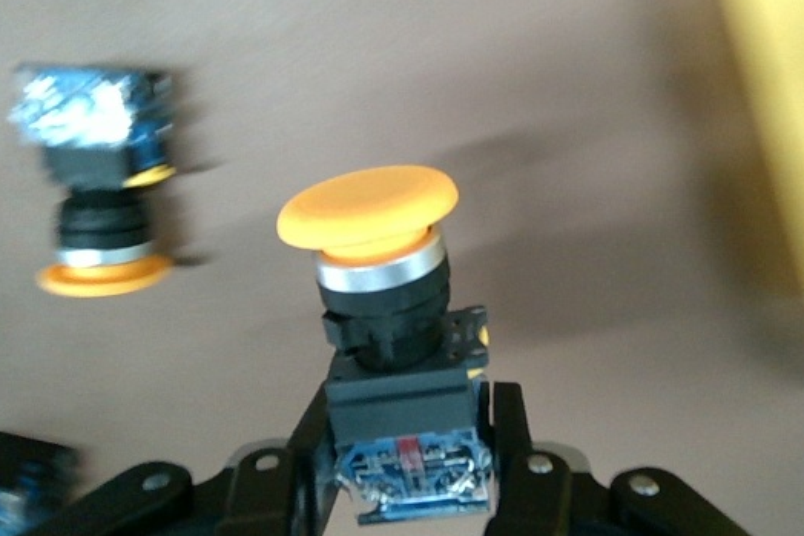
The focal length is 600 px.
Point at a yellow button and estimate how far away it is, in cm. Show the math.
Position in the image: (364, 218)
Opposite edges: (278, 234), (456, 199)
Size in the image = sqrt((456 - 278)**2 + (234 - 199)**2) = 181 px
True size ~ 3.8 cm
Depth = focal length * true size / size in the image = 600 * 3.8 / 181 = 12.6 cm
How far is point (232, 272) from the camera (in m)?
0.230
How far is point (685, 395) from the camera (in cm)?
24.0
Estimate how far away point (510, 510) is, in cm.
10.0
